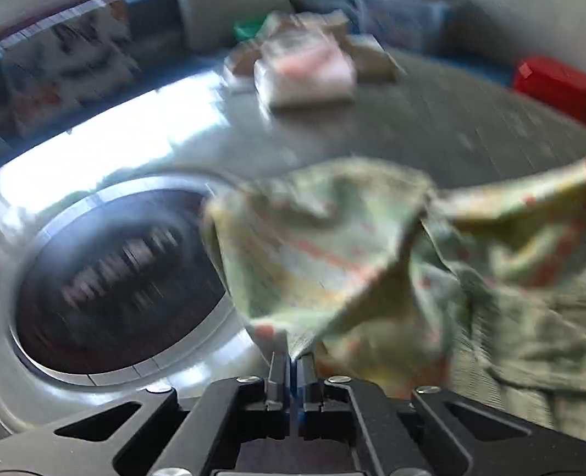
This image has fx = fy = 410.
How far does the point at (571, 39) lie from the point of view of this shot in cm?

Approx. 117.8cm.

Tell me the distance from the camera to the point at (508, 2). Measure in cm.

Approx. 130.6cm.

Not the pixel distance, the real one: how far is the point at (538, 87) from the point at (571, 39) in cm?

Approx. 36.8cm.

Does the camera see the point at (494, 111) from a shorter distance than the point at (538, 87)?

Yes.

